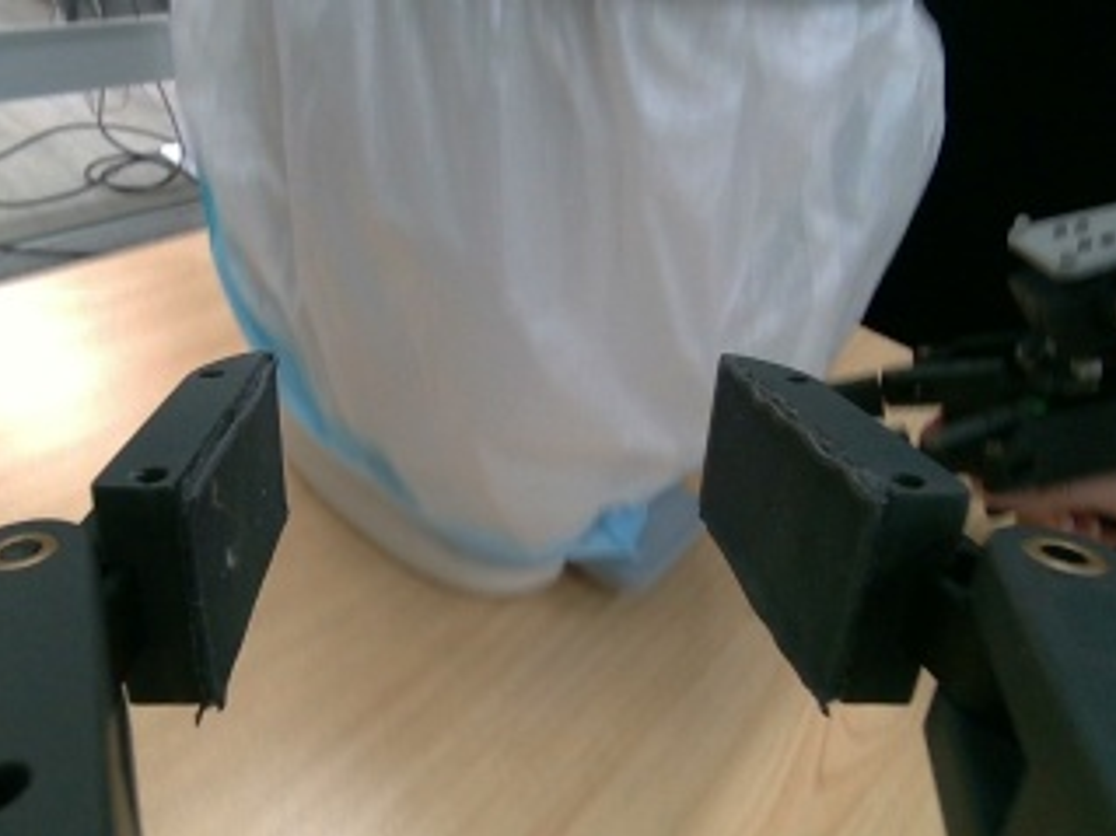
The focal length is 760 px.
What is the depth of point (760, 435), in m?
0.096
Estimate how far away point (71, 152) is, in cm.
214.6
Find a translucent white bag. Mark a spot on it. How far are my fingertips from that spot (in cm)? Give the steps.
Where the fingertips would meet: pixel (515, 433), depth ≈ 11.2 cm
Translucent white bag: pixel (547, 197), depth ≈ 19.1 cm
Ahead = object depth - fingertip depth = 19.1 - 11.2 = 7.9 cm
Right of the fingertips ≈ 1.5 cm
Down from the fingertips ≈ -5.8 cm
Straight-line distance = √(ahead² + right² + down²) = √(7.9² + 1.5² + (-5.8)²) = 9.9 cm
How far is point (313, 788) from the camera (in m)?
0.262
